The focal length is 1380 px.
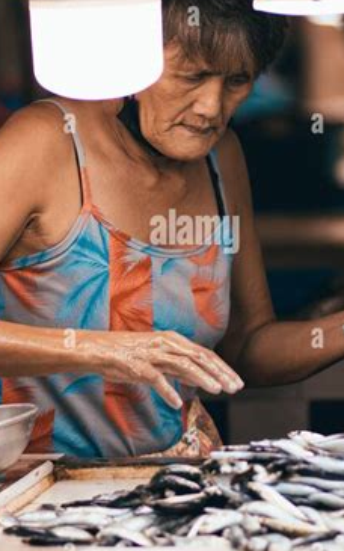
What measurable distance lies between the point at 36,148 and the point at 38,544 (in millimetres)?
1444

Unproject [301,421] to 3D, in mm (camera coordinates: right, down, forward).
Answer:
(576, 654, 6146)

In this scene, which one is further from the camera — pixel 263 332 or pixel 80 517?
pixel 263 332

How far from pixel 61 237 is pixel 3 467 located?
2.97ft

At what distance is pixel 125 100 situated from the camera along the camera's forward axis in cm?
409

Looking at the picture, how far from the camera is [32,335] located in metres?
3.60

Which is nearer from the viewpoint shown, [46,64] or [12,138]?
[46,64]

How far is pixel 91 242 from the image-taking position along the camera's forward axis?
396 cm

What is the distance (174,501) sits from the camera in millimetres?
2918

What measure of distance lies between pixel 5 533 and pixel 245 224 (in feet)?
5.84

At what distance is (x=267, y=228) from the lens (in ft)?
24.1

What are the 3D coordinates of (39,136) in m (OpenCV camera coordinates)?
(-0.37, -0.39, 3.91)

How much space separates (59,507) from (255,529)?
1.77 ft

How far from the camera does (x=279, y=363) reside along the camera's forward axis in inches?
171

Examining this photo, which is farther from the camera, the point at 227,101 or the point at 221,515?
the point at 227,101

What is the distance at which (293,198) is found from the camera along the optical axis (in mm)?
7395

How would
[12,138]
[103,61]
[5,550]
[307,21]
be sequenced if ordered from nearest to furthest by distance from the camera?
[5,550]
[103,61]
[12,138]
[307,21]

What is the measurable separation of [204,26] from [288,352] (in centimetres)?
110

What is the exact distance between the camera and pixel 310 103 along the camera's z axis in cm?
746

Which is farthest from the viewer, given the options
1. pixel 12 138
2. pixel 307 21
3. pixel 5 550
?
pixel 307 21

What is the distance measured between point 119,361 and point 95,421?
64 centimetres

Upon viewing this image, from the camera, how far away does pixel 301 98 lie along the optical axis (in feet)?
24.4

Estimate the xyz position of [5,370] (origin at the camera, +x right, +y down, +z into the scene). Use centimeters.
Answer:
(-45, 25, 369)
